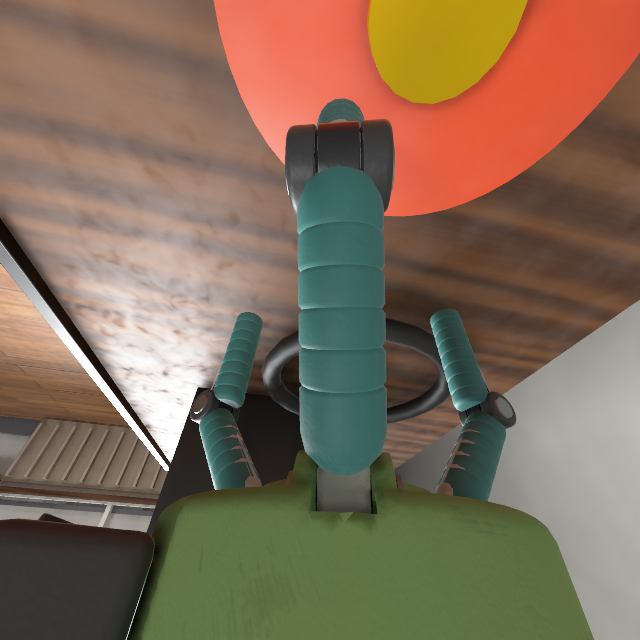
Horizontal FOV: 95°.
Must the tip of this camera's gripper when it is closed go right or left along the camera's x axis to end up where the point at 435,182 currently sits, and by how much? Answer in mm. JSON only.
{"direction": "right", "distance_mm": 54}

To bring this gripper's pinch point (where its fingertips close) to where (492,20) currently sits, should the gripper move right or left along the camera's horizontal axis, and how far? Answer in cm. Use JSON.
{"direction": "right", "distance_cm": 5.3}

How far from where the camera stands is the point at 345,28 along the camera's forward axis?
0.119 meters

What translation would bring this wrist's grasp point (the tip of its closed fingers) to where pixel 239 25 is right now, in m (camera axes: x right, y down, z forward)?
(-0.044, -0.102, -0.009)

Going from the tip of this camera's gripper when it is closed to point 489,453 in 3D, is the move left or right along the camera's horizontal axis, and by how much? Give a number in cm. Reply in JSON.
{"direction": "right", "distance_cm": 4.5}

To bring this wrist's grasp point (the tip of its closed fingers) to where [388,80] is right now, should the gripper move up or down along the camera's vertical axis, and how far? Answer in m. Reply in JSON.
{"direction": "up", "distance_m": 0.080}

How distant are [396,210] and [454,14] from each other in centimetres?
8.6

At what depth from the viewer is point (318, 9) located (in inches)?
4.52

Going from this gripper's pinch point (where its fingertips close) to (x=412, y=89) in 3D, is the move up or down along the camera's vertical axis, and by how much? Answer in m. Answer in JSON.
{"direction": "up", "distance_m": 0.077}

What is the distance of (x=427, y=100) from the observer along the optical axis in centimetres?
12.7

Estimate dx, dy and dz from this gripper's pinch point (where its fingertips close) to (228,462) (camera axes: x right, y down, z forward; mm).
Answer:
(-41, 68, -34)

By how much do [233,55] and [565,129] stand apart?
0.163 m

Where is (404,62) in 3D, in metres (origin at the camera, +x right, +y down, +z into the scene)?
(0.034, -0.104, 0.118)

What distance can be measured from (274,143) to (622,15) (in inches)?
5.91

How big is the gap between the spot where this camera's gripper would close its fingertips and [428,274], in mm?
217

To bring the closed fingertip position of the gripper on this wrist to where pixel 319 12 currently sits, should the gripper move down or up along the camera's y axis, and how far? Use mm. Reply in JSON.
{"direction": "up", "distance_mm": 101}

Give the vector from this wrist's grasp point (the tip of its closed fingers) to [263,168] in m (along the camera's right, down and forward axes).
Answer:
(-0.057, -0.105, 0.111)

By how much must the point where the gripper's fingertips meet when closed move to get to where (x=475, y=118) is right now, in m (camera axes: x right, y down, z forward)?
(0.063, -0.075, 0.009)

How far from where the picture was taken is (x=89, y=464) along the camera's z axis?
280.5cm

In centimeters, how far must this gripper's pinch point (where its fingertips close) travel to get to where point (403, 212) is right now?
8.1
